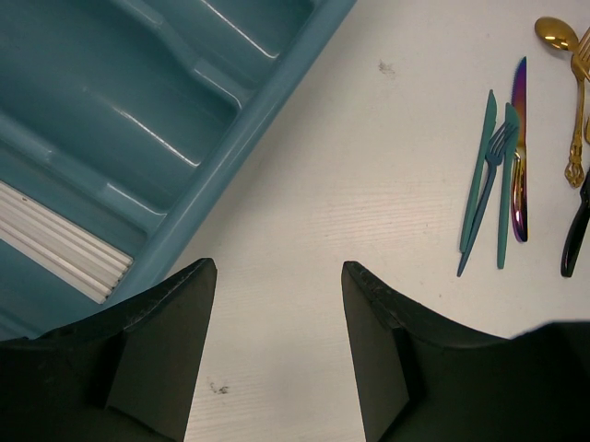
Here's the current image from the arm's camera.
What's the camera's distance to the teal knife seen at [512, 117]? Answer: 40.3 cm
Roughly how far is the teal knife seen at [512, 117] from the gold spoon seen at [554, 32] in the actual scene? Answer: 12.2 cm
